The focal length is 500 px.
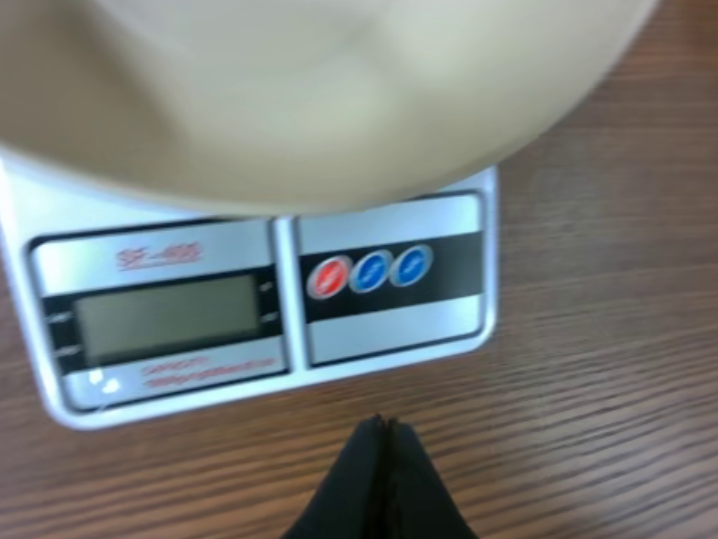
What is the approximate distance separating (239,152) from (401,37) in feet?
0.192

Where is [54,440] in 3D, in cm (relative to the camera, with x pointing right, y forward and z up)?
(-10.0, 17.1, -5.6)

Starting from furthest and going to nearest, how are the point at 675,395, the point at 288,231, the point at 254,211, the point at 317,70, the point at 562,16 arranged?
1. the point at 675,395
2. the point at 288,231
3. the point at 317,70
4. the point at 562,16
5. the point at 254,211

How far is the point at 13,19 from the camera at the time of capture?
110 millimetres

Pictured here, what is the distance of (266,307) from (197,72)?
0.236 feet

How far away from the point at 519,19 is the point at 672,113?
0.144 meters

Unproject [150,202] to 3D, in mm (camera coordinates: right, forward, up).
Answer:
(-30, 73, 10)

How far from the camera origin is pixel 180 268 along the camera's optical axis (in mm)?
154

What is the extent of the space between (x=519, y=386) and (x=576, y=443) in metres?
0.044

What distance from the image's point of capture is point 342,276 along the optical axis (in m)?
0.168

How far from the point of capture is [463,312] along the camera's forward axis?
18.3 cm

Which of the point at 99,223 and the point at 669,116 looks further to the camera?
the point at 669,116

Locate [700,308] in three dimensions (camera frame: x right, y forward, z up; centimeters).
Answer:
(16.6, 23.3, -1.9)

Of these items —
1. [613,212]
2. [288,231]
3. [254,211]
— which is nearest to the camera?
[254,211]

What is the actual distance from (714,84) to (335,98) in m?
0.194

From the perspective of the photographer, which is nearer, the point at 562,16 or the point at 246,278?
the point at 562,16

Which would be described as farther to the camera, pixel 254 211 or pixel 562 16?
pixel 562 16

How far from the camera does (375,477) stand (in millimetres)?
75

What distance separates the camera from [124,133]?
4.16 inches

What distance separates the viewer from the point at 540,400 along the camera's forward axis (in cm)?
21.6

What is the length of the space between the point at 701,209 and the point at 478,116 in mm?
187

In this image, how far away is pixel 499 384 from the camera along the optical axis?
0.689 ft

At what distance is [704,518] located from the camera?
9.92 inches
